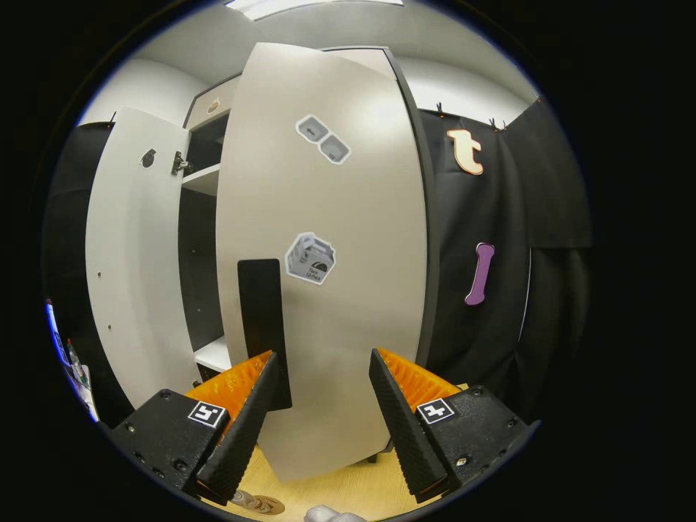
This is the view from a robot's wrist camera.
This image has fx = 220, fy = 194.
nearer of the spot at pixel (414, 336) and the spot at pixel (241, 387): The spot at pixel (241, 387)
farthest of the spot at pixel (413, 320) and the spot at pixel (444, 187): The spot at pixel (444, 187)
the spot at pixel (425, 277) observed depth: 28.6 cm
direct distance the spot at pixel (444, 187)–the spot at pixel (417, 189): 68.9 cm
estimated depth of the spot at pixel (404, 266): 27.5 cm
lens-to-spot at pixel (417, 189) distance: 27.4 cm
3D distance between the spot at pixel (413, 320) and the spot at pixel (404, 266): 8.7 cm
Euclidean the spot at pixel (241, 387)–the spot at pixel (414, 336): 25.5 cm
